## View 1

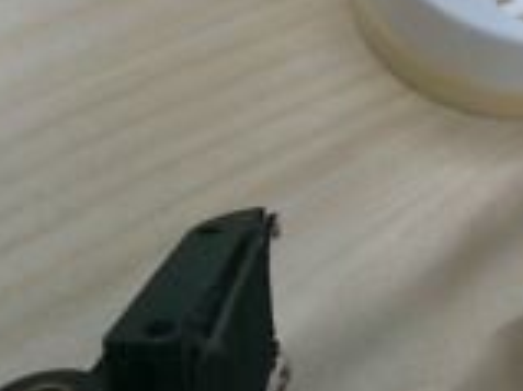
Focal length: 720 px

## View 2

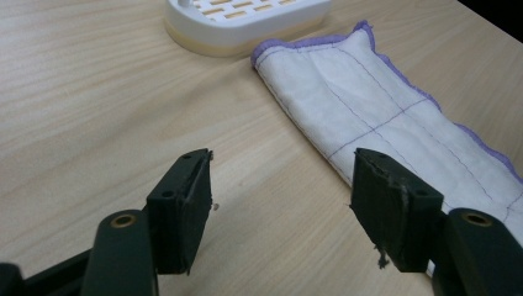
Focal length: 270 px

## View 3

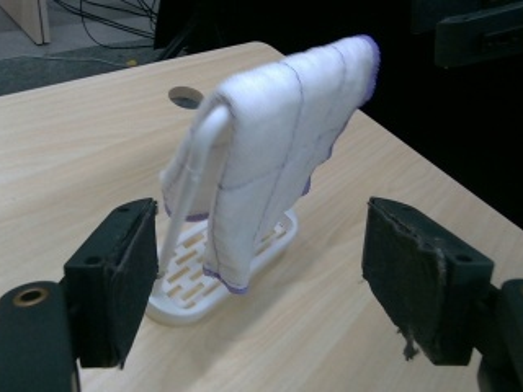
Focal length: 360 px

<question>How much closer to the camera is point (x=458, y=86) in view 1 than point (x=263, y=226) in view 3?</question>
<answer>7.8 centimeters.</answer>
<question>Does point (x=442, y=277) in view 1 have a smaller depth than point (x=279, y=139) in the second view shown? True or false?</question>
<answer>True.</answer>
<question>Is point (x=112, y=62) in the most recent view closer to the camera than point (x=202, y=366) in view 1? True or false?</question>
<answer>False.</answer>
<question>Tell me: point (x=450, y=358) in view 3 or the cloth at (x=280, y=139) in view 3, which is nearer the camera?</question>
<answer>Point (x=450, y=358) in view 3.</answer>
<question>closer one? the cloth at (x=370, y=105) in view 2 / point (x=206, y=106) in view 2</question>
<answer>Point (x=206, y=106) in view 2.</answer>
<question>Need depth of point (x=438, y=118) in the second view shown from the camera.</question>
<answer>~21.7 centimeters.</answer>
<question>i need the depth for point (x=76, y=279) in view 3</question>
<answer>~6.2 centimeters.</answer>
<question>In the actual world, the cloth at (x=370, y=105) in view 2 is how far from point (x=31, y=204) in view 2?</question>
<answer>~20.3 centimeters.</answer>
